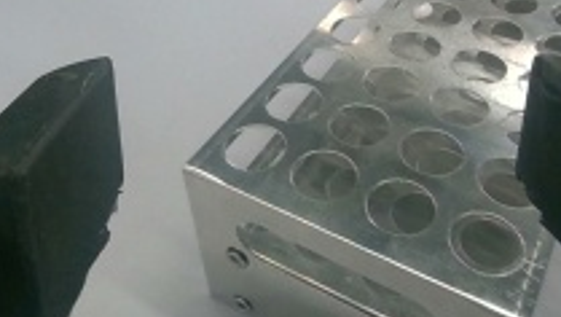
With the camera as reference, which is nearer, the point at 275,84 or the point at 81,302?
the point at 275,84

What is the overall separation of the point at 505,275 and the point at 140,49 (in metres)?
0.251

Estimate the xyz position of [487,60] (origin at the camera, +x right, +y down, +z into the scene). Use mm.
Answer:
(73, -35, 203)

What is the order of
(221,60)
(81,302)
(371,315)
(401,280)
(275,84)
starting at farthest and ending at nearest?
(221,60) > (81,302) > (275,84) > (371,315) > (401,280)

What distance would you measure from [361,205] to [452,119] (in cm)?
4.6

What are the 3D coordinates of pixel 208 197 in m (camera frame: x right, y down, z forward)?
(-0.022, 0.011, 0.180)

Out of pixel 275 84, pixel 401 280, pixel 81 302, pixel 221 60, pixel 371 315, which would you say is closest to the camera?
pixel 401 280

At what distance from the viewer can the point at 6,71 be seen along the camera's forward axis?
326mm

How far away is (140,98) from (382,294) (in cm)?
18.8

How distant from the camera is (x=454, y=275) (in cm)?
14.9

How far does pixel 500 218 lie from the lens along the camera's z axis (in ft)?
0.522

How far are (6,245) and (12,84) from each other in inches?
10.92

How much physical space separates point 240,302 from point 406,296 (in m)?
0.076

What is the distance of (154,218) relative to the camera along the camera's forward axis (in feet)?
0.835

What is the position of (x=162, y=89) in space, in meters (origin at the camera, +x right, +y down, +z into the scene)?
(-0.063, -0.037, 0.312)

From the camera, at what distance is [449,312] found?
153mm

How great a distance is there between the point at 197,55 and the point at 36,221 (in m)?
0.268

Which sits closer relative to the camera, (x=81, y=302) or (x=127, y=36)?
(x=81, y=302)

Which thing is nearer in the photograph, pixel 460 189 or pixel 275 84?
pixel 460 189

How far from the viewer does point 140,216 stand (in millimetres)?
255

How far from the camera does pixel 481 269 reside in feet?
0.491

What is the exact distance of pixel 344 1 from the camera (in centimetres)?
23.3

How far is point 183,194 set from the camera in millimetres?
263
